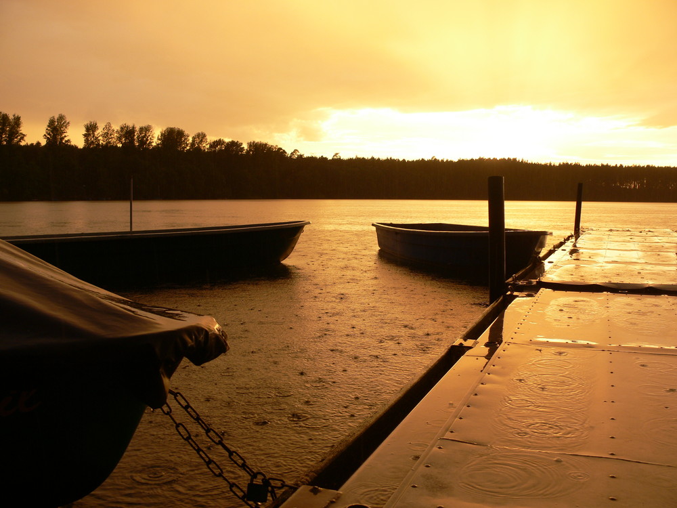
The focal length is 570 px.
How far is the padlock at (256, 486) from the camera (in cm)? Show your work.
Endpoints: (258, 472), (258, 503)
Actual span ~ 16.4 cm
Span in pixels = 503 - 472 = 31 px
Depth = focal length * actual span / span in pixels = 570 * 16.4 / 31 = 301.5 cm
